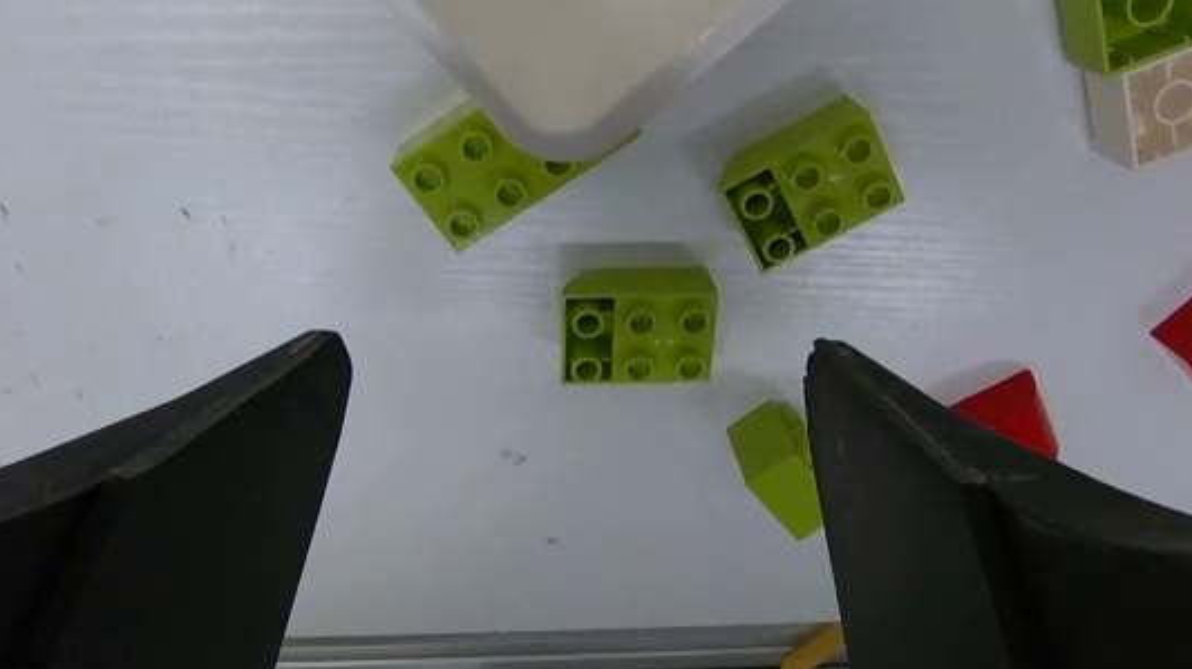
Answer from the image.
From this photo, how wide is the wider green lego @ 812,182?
roughly 0.046 m
